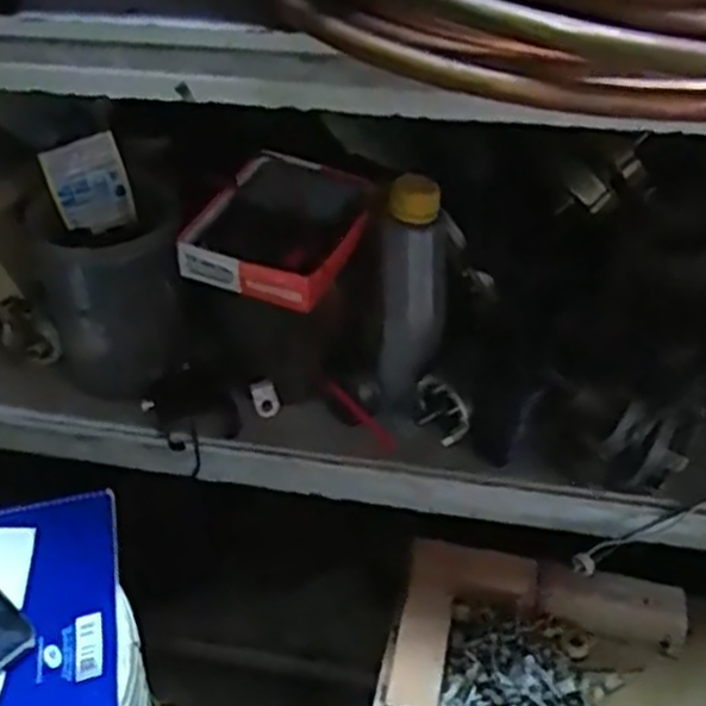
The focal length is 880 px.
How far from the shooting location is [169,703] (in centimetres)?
103.0

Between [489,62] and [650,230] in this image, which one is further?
[650,230]

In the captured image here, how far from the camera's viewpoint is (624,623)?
0.736 meters

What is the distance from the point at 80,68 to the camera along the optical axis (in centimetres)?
54.5

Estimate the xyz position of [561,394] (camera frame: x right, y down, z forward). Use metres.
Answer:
(0.172, 0.034, 0.739)

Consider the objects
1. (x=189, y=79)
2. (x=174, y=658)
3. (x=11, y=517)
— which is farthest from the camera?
(x=174, y=658)

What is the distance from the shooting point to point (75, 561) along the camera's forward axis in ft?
2.486

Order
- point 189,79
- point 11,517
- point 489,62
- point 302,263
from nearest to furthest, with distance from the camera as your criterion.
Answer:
point 489,62 → point 189,79 → point 302,263 → point 11,517

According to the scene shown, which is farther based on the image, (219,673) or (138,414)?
(219,673)

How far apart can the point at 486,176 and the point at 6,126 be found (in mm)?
479

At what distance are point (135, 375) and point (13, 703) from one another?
0.297 meters

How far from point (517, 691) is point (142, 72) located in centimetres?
52.4

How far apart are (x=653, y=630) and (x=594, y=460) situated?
5.88 inches

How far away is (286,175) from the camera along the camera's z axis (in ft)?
2.638

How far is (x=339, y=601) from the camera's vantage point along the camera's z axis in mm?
1052

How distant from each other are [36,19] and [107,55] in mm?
46

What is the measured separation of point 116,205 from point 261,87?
329 mm

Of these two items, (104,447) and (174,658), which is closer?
(104,447)

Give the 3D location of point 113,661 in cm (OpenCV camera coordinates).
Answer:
(-19.2, 24.7, 69.9)

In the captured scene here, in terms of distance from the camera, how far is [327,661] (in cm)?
105.4

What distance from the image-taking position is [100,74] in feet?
1.773

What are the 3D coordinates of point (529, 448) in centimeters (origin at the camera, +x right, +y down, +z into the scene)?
(14.9, 8.0, 75.5)

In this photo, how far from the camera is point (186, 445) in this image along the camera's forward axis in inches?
31.27
